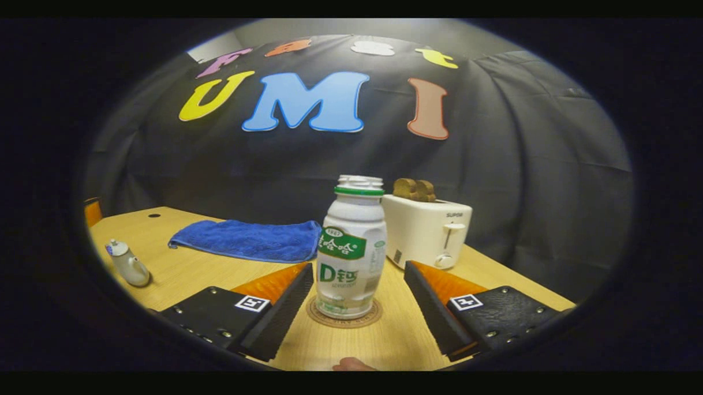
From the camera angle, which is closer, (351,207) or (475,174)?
(351,207)

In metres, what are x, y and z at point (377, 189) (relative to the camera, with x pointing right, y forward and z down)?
(0.021, 0.138, -0.007)

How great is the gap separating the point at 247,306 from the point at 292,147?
44.9 centimetres

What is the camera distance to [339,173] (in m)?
0.46

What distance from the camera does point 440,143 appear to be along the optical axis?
1.536 ft

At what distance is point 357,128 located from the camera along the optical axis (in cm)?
44.4

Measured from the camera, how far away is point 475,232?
47.0cm

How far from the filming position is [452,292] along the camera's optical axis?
79 millimetres

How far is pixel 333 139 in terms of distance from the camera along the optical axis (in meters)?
0.44

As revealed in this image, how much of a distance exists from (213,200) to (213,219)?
0.07 m

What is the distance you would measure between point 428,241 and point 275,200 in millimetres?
401

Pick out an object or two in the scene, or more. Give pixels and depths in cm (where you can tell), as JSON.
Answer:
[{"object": "white toaster", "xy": [427, 232], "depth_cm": 25.5}, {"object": "desk", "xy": [196, 273]}, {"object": "round coaster", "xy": [345, 323], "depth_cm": 14.1}, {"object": "water bottle", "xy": [351, 248]}]

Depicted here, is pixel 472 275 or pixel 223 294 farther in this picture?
pixel 472 275

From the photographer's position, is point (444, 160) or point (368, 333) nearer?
point (368, 333)

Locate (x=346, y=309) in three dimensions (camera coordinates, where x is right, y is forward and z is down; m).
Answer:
(-0.004, 0.142, 0.128)

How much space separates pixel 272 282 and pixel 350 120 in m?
0.46

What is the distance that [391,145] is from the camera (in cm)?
46.0

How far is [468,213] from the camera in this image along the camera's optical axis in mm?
254
